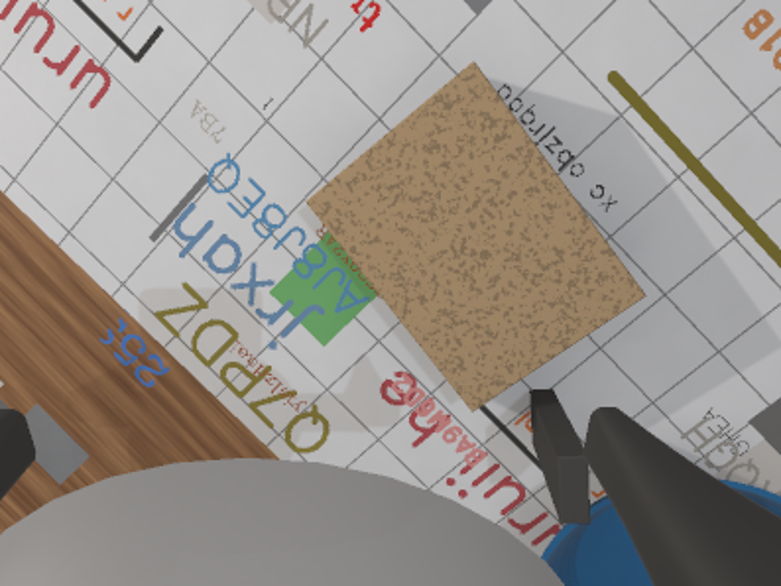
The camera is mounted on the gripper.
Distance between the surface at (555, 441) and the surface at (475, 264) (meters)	0.087
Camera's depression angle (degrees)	78
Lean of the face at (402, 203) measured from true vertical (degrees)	90
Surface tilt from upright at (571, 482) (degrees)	89
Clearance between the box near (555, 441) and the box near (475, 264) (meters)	0.019
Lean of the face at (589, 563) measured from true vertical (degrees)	90
